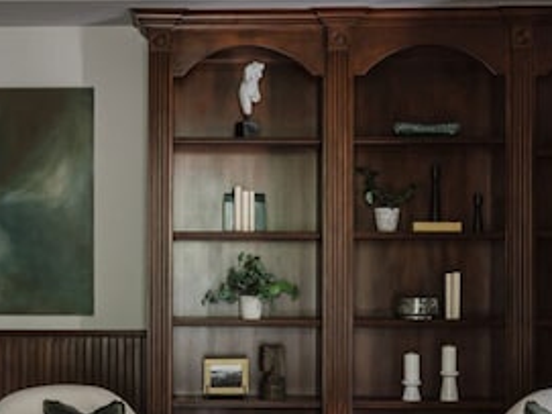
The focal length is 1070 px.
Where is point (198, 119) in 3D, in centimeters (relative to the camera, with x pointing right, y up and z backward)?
(-46, 52, -635)

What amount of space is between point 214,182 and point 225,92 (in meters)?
0.53

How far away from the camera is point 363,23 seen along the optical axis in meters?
6.06

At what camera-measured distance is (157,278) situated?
5.84 m

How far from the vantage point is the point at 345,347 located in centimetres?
597

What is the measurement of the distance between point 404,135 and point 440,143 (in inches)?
8.3

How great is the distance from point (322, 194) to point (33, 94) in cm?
182

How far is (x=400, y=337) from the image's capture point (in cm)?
639

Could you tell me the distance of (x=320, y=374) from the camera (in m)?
6.02

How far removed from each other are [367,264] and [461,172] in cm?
77

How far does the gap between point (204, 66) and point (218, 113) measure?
11.3 inches

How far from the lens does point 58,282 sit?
246 inches

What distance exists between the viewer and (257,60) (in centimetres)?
637

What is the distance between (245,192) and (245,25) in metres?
0.92

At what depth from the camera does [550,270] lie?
6.45 meters

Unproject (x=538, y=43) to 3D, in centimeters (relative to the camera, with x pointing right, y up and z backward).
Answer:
(142, 89, -616)

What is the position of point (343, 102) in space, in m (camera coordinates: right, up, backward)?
(0.36, 0.57, -6.02)

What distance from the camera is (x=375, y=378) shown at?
635cm
